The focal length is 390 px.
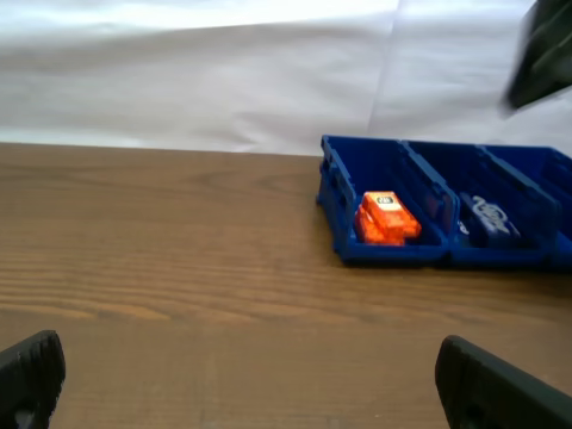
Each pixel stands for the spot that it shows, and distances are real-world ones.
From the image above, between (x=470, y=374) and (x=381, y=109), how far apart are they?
0.544 m

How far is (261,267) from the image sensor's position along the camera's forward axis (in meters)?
0.379

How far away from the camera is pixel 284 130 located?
0.581 meters

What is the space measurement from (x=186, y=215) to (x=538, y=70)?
34.2cm

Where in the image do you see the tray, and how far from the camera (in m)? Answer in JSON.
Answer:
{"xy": [393, 243], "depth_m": 0.396}

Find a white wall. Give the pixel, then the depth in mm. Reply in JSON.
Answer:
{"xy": [109, 72], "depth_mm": 507}

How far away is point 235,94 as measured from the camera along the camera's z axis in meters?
0.544

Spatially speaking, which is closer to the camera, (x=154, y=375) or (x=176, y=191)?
(x=154, y=375)

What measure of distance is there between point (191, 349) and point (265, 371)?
0.058m

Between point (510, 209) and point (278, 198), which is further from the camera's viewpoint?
point (278, 198)

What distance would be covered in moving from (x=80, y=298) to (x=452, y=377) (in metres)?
0.312

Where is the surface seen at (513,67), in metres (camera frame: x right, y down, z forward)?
(0.316, -0.206, 0.578)

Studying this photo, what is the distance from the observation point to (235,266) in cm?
37.5

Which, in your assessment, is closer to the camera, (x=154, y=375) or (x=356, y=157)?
(x=154, y=375)

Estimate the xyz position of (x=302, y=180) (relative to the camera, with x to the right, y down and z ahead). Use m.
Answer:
(0.021, -0.047, 0.546)

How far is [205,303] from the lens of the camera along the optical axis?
0.330 m

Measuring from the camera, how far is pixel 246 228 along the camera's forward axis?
43.4 cm

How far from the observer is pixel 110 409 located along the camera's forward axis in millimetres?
240

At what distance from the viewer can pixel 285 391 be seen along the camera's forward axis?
27.1 cm
